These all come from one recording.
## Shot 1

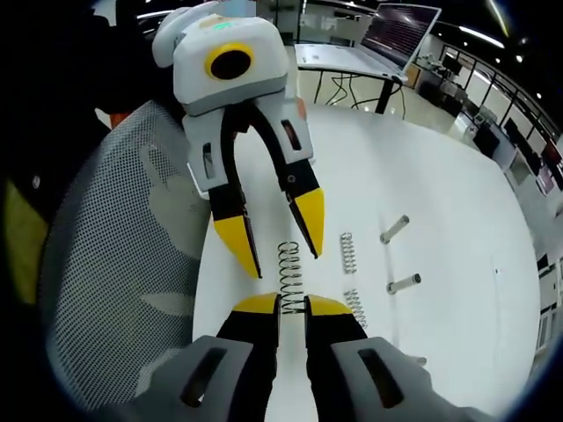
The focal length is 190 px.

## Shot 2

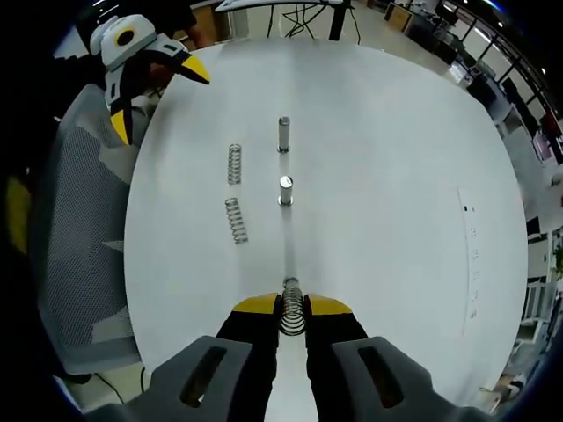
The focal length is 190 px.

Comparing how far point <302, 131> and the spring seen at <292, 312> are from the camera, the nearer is the spring seen at <292, 312>.
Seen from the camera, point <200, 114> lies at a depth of 250mm.
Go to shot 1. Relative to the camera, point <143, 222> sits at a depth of 167mm.
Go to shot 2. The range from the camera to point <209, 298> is 190mm.
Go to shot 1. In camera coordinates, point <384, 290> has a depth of 204mm.
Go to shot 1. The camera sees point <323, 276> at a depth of 215mm.
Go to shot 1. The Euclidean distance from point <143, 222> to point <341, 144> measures 365mm.
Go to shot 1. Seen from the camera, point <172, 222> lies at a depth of 213mm.
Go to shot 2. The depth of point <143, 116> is 236mm.
